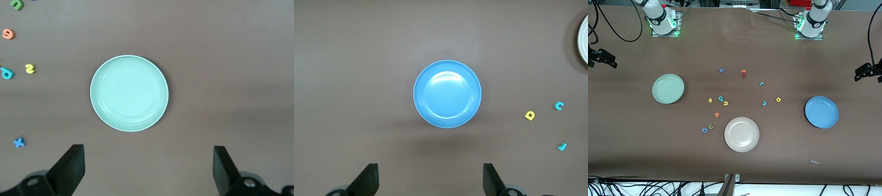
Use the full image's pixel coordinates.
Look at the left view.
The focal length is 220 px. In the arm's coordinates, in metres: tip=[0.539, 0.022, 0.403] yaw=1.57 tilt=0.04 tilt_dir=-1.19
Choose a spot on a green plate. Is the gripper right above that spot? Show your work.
Green plate: at (130, 93)
Going straight down, the gripper lands at: (165, 73)
Error right in the image ≈ -0.093 m
Error up in the image ≈ -0.053 m
Image right, in the arm's axes = (cos(yaw), sin(yaw)) = (cos(1.57), sin(1.57)) = (0.001, 1.000)
Image up, in the arm's axes = (-sin(yaw), cos(yaw)) = (-1.000, 0.001)
Move = error right × image right + error up × image up = -0.093 × (0.001, 1.000) + (-0.053) × (-1.000, 0.001) = (0.053, -0.093) m
Target = tip + move = (0.539, 0.022) + (0.053, -0.093) = (0.592, -0.071) m
Distance to move = √(0.053² + (-0.093)²) = 0.107 m
Lined up (within 0.02 m)? 0.107 ≥ 0.02, so no
